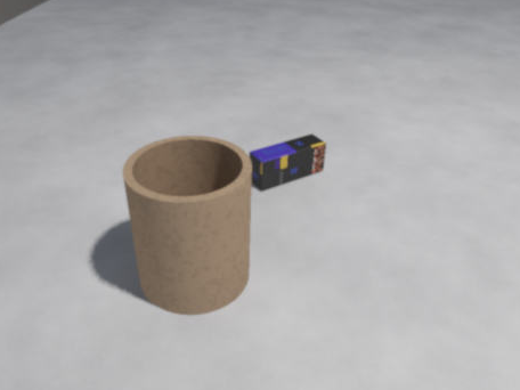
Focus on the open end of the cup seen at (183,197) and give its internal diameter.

Roughly 5 cm

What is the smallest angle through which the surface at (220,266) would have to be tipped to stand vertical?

Roughly 0 degrees

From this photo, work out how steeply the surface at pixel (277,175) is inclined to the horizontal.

Roughly 90 degrees

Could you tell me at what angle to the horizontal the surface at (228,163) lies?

Roughly 90 degrees

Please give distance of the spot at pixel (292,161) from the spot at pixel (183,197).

Roughly 14 cm

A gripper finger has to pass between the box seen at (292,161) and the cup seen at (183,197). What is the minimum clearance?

Roughly 6 cm

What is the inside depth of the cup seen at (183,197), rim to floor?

Roughly 6 cm

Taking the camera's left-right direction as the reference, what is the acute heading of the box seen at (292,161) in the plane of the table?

Roughly 32 degrees

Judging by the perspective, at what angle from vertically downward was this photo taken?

Roughly 55 degrees

